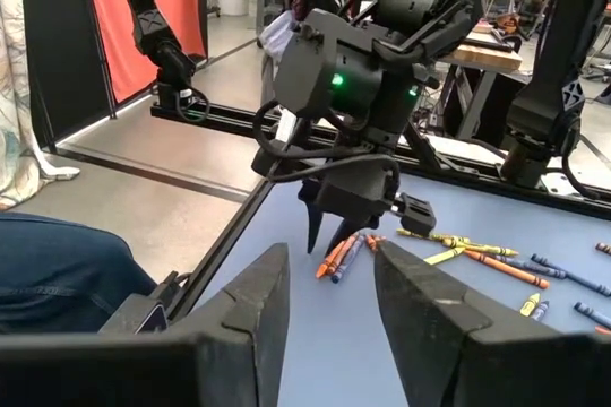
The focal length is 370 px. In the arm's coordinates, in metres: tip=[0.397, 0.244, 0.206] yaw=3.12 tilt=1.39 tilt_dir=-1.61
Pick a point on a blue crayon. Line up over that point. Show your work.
Blue crayon: pixel (602, 320)
Where the gripper would land: below the image
Gap right in the image ≈ 0.319 m
Gap up in the image ≈ 0.169 m
Image right, in the arm's axes = (cos(yaw), sin(yaw)) = (cos(3.12), sin(3.12)) = (-1.000, 0.022)
Image up, in the arm's axes = (-sin(yaw), cos(yaw)) = (-0.022, -1.000)
Move = gap right · image right + gap up · image up = 0.319 · (-1.000, 0.022) + 0.169 · (-0.022, -1.000) = (-0.323, -0.162) m
Target = tip + move = (0.397, 0.244) + (-0.323, -0.162) = (0.074, 0.082) m
Distance to move = √((-0.323)² + (-0.162)²) = 0.361 m
Lined up already (within 0.02 m)? 0.361 ≥ 0.02, so no
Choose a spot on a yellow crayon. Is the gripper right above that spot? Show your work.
Yellow crayon: pixel (534, 299)
Where the gripper would land: below the image
Gap right in the image ≈ 0.260 m
Gap up in the image ≈ 0.191 m
Image right, in the arm's axes = (cos(yaw), sin(yaw)) = (cos(3.12), sin(3.12)) = (-1.000, 0.022)
Image up, in the arm's axes = (-sin(yaw), cos(yaw)) = (-0.022, -1.000)
Move = gap right · image right + gap up · image up = 0.260 · (-1.000, 0.022) + 0.191 · (-0.022, -1.000) = (-0.264, -0.185) m
Target = tip + move = (0.397, 0.244) + (-0.264, -0.185) = (0.133, 0.059) m
Distance to move = √((-0.264)² + (-0.185)²) = 0.322 m
Lined up (within 0.02 m)? 0.322 ≥ 0.02, so no
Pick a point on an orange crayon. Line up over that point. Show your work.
Orange crayon: pixel (524, 276)
Where the gripper would land: below the image
Gap right in the image ≈ 0.265 m
Gap up in the image ≈ 0.223 m
Image right, in the arm's axes = (cos(yaw), sin(yaw)) = (cos(3.12), sin(3.12)) = (-1.000, 0.022)
Image up, in the arm's axes = (-sin(yaw), cos(yaw)) = (-0.022, -1.000)
Move = gap right · image right + gap up · image up = 0.265 · (-1.000, 0.022) + 0.223 · (-0.022, -1.000) = (-0.270, -0.217) m
Target = tip + move = (0.397, 0.244) + (-0.270, -0.217) = (0.127, 0.027) m
Distance to move = √((-0.270)² + (-0.217)²) = 0.346 m
Lined up already (within 0.02 m)? 0.346 ≥ 0.02, so no
